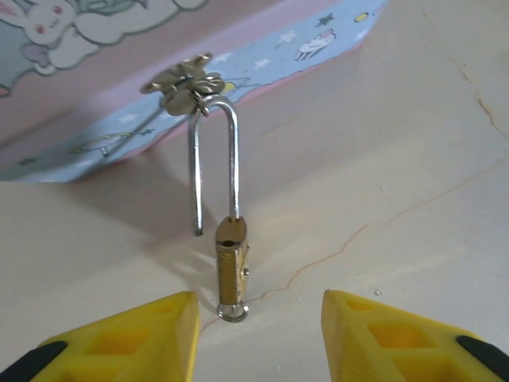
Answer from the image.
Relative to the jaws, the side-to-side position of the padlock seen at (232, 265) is 0.4 in left.
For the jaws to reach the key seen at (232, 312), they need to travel 0.5 in left, 1.9 in down and 1.7 in forward.
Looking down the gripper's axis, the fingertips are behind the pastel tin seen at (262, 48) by 1.7 in.
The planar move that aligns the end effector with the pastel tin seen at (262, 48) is 0.0 in right and 2.7 in up.
